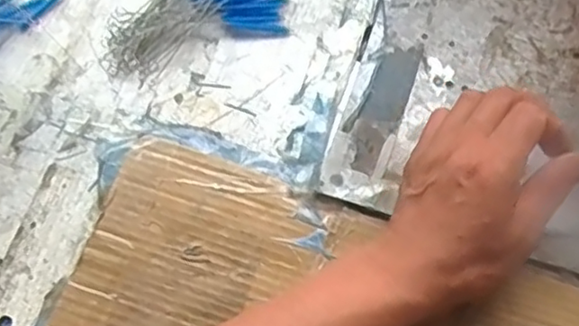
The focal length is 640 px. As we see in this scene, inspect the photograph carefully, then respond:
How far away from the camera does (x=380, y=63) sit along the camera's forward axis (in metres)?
0.47

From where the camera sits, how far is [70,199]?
0.45 m

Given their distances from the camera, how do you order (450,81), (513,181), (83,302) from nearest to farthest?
(513,181) → (83,302) → (450,81)

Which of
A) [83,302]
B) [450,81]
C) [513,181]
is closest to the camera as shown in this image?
[513,181]

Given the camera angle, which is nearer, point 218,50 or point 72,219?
point 72,219

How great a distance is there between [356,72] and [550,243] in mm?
182

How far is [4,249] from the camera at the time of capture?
0.43 metres

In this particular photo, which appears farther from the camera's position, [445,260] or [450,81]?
[450,81]

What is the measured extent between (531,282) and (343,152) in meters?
0.15

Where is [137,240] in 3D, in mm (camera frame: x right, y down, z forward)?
(-102, 53, 428)

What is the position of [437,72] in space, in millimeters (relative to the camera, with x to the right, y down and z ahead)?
(108, -66, 465)

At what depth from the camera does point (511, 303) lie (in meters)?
0.39

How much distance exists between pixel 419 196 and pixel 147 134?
20.4 centimetres

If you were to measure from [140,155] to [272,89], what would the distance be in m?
0.11

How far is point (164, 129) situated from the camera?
46.6cm

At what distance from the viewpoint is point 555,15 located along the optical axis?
1.583ft

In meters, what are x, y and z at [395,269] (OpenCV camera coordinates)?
(0.062, 0.062, 0.361)

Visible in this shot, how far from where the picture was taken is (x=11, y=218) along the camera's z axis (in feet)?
1.45

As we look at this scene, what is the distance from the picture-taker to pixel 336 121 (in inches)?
17.90

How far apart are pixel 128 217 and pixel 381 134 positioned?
0.600 ft

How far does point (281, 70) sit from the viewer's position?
19.06 inches

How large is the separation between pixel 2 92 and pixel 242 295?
240 millimetres
